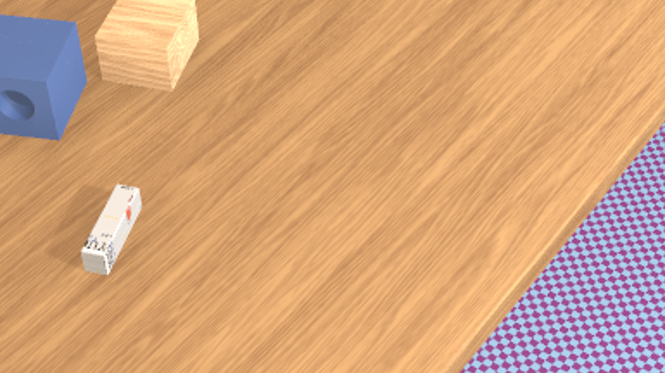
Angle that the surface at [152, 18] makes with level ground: 0°
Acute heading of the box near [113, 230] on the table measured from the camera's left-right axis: 76°
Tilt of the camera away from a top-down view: 44°
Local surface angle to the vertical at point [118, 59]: 0°
